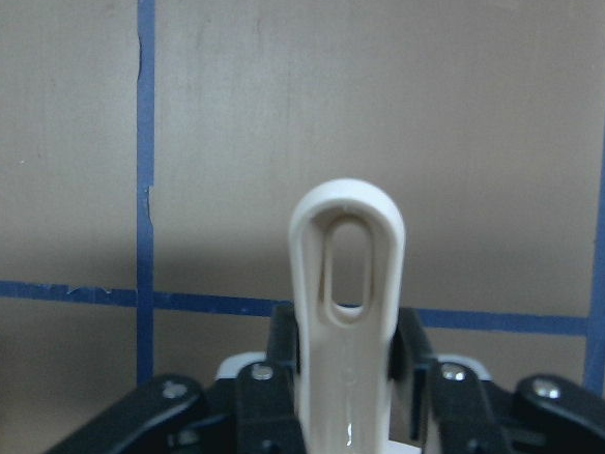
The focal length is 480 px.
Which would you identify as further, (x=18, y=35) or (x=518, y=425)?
(x=18, y=35)

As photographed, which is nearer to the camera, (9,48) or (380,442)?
(380,442)

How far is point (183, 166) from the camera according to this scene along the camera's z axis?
267 mm

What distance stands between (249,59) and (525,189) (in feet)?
0.52

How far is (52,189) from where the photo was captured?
0.28m

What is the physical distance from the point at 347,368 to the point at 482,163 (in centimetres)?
13.8

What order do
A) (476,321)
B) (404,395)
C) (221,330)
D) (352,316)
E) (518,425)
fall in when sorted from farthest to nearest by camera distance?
(221,330) → (476,321) → (352,316) → (404,395) → (518,425)

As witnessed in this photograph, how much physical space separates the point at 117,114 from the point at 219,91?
0.06 metres

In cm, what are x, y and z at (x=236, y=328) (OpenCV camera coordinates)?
(-3.6, 5.6, 26.5)

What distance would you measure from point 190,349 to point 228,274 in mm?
48

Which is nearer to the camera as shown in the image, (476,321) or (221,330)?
(476,321)

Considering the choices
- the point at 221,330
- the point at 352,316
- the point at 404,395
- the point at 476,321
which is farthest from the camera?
the point at 221,330

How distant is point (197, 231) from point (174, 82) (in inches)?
3.30

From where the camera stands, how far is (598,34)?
231mm

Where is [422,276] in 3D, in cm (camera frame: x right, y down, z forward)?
(6.2, 2.6, 24.8)

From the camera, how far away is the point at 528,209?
0.24 metres

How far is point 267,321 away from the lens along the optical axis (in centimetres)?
26.3

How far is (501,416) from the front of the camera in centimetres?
10.4

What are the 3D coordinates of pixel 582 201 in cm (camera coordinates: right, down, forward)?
(13.9, -1.3, 23.5)

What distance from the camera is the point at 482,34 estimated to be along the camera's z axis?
0.786 ft

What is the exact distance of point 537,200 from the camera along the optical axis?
0.24 metres

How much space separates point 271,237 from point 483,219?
0.362 feet

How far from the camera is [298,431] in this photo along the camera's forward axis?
0.278 ft
